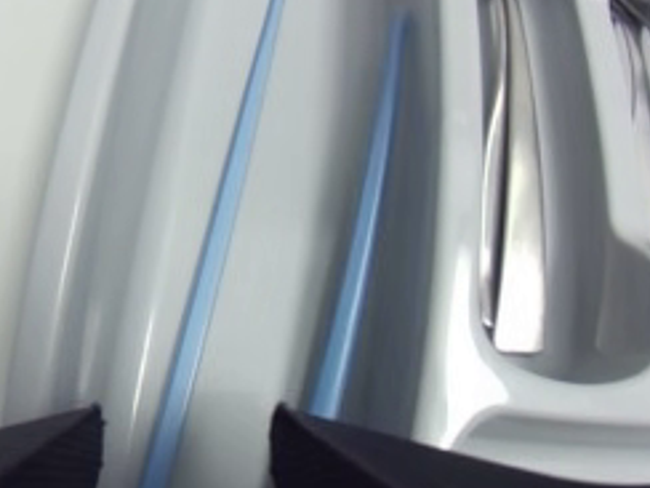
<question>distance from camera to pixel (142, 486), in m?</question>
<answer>0.142 meters</answer>
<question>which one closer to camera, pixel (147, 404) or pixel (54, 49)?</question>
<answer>Pixel (147, 404)</answer>
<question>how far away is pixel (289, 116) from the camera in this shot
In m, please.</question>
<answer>0.183 meters</answer>
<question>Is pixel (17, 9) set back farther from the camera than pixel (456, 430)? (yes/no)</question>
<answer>Yes</answer>
